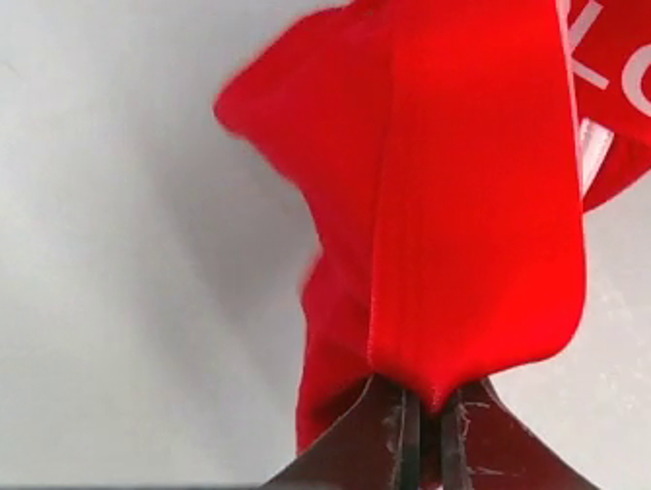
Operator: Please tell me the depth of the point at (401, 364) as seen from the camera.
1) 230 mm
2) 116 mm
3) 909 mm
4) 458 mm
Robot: 2
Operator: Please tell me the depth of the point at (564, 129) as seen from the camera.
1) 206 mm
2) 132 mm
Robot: 2
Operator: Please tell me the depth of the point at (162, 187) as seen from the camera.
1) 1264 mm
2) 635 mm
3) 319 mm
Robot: 3
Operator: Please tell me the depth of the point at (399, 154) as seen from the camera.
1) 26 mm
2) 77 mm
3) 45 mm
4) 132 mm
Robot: 4
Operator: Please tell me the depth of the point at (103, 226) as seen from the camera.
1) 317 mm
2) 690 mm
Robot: 1
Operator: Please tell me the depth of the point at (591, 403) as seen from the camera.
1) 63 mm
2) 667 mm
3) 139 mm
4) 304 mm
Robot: 4
